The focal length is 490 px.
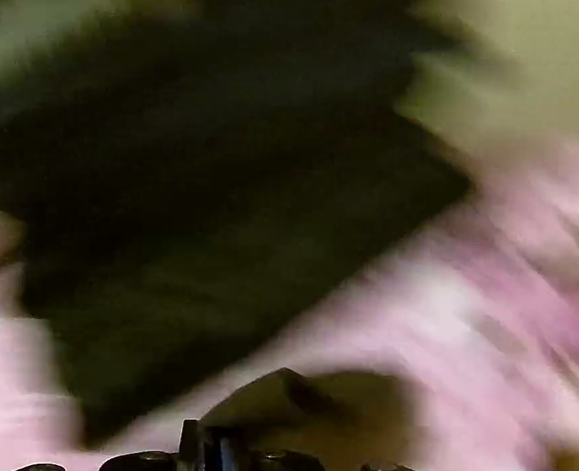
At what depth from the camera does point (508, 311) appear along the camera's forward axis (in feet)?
0.867

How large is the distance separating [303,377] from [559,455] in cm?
14.6

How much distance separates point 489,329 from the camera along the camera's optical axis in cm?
25.8

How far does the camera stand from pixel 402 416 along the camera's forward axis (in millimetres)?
228

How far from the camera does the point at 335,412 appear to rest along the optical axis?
23.9 centimetres

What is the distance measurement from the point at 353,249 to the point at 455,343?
8.1 cm

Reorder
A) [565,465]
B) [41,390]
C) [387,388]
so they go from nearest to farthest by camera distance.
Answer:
1. [565,465]
2. [387,388]
3. [41,390]

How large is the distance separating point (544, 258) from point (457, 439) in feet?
0.456

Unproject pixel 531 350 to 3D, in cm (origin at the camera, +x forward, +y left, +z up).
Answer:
(23.9, -13.5, -5.6)

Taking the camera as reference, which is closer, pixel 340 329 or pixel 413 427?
pixel 413 427

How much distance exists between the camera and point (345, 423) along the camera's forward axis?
0.761 ft

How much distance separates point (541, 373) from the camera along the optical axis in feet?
0.742

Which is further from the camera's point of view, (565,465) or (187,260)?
(187,260)

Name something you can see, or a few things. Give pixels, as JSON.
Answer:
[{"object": "dark sleeve", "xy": [273, 394]}]

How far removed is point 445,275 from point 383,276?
0.040m

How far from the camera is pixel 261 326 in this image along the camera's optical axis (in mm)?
272

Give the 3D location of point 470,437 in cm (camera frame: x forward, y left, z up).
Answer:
(21.0, -9.1, -9.2)

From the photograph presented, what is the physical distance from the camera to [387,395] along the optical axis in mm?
240
